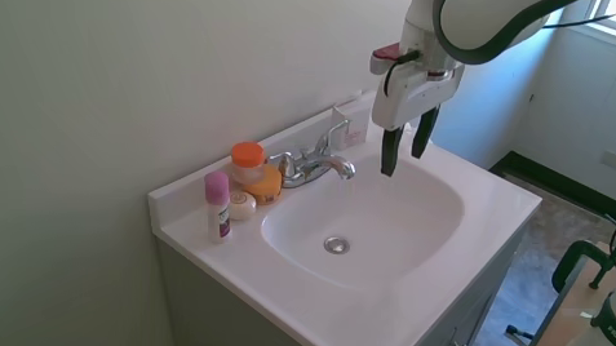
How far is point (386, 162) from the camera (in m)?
0.783
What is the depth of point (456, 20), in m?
0.544
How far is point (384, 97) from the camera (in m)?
0.677
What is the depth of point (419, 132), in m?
0.831
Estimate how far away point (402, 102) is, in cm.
68.4
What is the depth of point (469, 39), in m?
0.548
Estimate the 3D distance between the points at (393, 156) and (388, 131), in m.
0.043
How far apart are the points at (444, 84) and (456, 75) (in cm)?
3.4
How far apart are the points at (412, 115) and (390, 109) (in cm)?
6.3
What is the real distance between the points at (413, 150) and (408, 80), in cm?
19.6
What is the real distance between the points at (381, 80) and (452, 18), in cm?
14.7
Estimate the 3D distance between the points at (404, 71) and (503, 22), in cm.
16.8
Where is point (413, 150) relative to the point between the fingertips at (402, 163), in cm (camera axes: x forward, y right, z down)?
2.3, 2.2, -2.6
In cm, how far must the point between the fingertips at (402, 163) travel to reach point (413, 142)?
4.6
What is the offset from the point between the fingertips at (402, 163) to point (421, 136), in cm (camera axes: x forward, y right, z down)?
0.1, 3.2, -4.5
